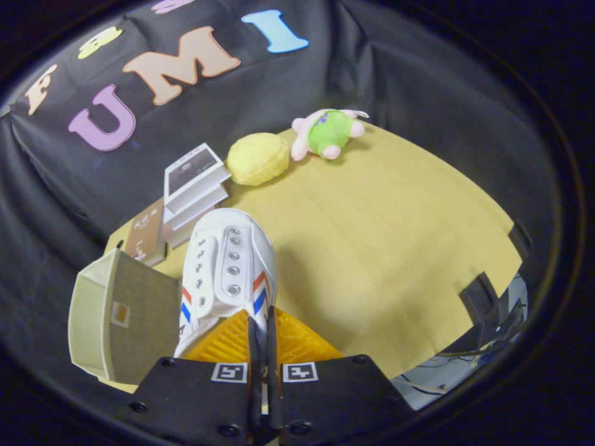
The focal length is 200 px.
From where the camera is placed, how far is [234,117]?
671 millimetres

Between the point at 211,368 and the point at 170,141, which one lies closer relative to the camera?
the point at 211,368

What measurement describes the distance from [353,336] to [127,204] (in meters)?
1.072

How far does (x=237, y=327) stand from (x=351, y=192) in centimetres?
35.6

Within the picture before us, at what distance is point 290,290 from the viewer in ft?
0.981

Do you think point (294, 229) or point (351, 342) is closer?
point (351, 342)

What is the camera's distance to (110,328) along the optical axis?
13.7 cm

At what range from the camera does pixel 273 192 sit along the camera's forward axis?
1.539 feet

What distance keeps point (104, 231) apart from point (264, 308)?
117.9 centimetres

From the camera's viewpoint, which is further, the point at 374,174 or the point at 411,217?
the point at 374,174

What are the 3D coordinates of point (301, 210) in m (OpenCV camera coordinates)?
(0.009, -0.029, 0.405)

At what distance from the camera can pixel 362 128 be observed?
0.410m

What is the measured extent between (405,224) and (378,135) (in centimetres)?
34.4

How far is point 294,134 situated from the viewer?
0.667 m

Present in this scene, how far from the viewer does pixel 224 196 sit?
0.448m

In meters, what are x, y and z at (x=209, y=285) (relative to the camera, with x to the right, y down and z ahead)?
(-0.058, 0.049, 0.121)

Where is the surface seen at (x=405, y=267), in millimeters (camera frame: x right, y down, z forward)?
(164, 72, 266)

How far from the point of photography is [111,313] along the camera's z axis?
0.153 meters

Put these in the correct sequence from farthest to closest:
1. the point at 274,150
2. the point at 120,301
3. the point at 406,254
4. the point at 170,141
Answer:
the point at 170,141, the point at 274,150, the point at 406,254, the point at 120,301

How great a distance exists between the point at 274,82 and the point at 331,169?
51.0 centimetres

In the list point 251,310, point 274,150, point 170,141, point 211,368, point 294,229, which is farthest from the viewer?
point 170,141

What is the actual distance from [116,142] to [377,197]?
0.957 metres

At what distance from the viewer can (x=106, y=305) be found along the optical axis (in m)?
0.151
